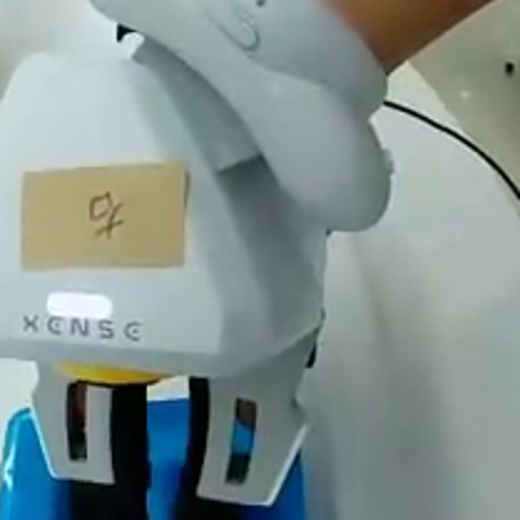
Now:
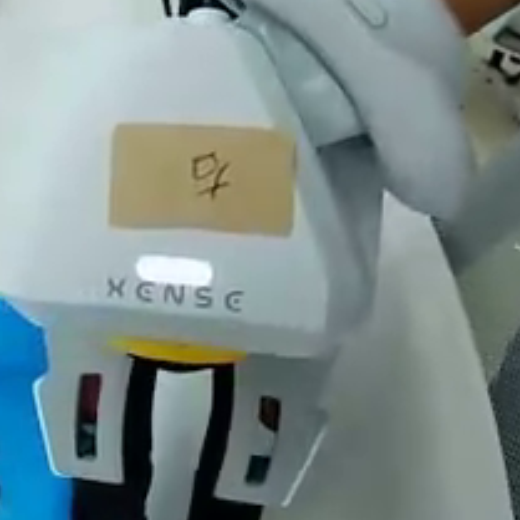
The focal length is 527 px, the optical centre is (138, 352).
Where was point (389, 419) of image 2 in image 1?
out of view
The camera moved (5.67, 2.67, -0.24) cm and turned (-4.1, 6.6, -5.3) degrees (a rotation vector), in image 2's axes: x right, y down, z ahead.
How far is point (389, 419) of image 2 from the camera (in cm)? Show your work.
Match in image 1: out of view, so can't triangulate
Depth: about 24.5 cm
